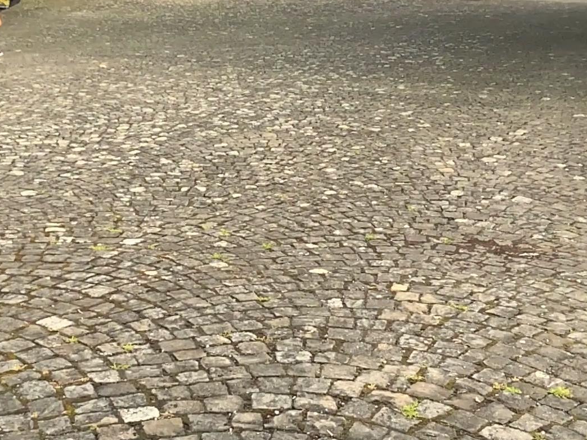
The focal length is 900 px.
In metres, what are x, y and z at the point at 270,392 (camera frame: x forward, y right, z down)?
(2.47, -0.06, 0.47)

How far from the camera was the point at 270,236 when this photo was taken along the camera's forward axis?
13.7ft

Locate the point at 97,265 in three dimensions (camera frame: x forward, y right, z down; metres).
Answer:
(3.65, -0.80, 0.19)

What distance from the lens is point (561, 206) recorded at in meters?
4.87

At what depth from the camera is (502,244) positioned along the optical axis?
415 cm

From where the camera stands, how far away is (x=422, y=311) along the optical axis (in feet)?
10.5

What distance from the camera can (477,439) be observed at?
2.25 metres

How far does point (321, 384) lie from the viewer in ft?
8.34

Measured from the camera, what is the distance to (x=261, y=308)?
126 inches

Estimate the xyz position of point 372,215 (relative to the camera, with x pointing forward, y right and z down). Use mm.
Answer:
(4592, 400, -25)

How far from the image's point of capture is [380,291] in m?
3.43

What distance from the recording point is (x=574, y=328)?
3.07 m
